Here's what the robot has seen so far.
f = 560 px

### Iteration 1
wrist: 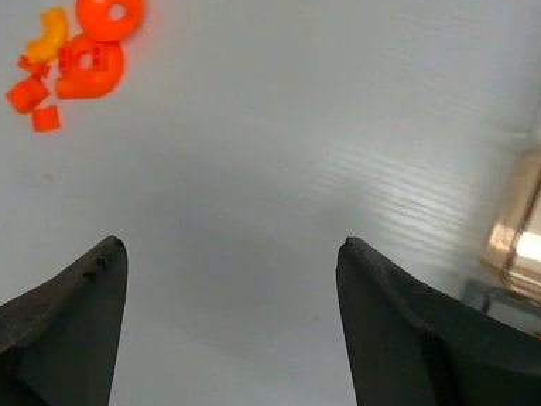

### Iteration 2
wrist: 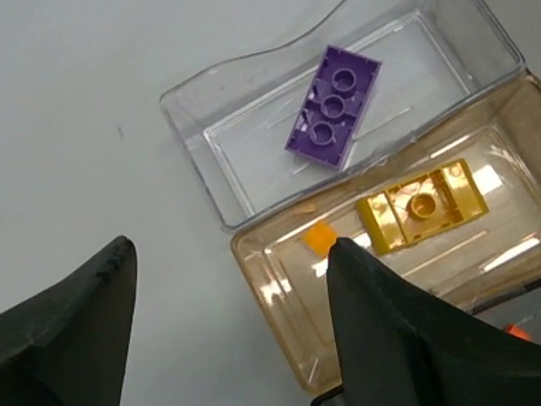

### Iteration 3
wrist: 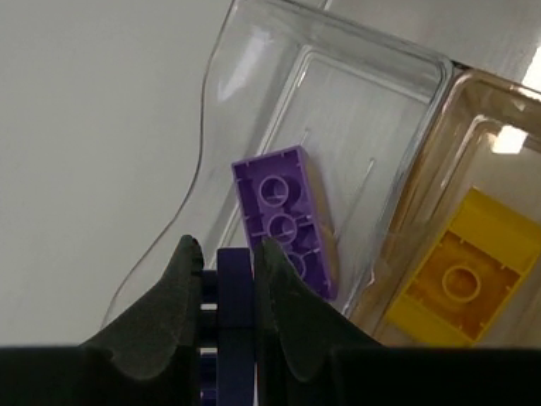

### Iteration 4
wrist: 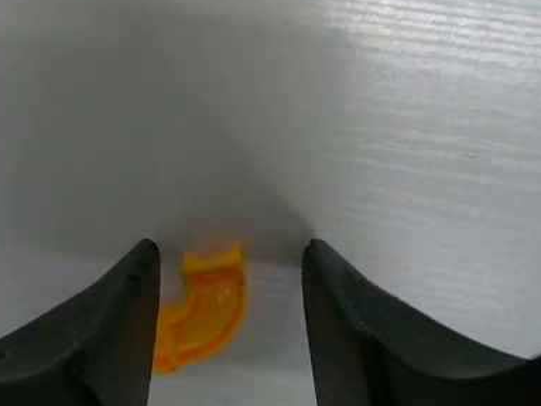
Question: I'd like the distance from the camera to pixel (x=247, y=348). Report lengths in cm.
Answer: 16.5 cm.

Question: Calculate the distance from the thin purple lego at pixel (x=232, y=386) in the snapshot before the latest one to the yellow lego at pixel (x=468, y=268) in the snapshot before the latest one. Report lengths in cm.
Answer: 12.0 cm.

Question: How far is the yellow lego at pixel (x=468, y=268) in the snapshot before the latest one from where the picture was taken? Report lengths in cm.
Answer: 20.6 cm.

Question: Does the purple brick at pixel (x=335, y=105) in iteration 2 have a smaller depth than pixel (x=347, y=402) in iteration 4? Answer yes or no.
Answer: No.

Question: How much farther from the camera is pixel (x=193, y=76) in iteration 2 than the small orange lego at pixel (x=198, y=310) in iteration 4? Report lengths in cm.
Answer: 18.3 cm.

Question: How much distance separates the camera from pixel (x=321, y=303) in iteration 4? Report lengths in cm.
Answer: 11.2 cm.

